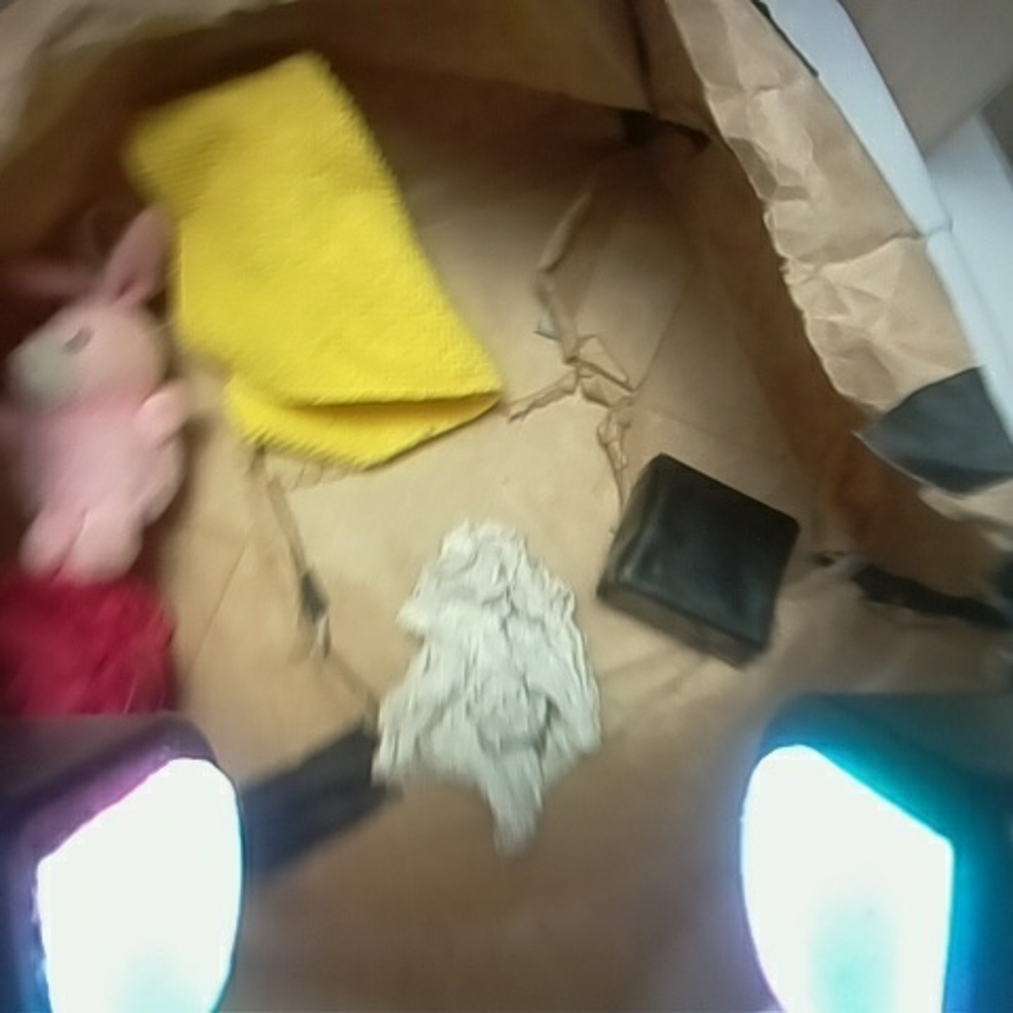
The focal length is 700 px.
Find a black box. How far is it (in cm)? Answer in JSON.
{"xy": [697, 564], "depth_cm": 19.3}
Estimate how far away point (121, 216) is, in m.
0.219
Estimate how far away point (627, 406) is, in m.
0.229
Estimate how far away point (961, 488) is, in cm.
11.2
